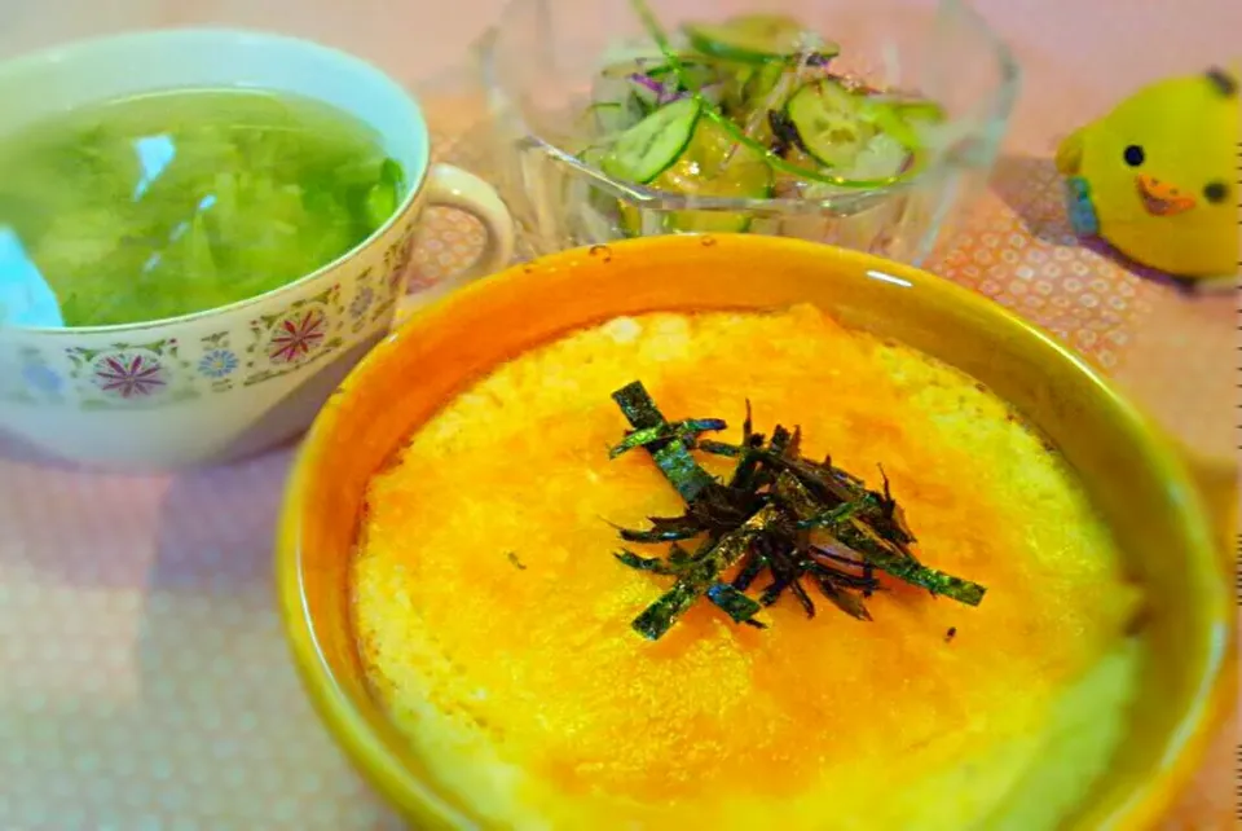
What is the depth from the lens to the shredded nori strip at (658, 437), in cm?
34.6
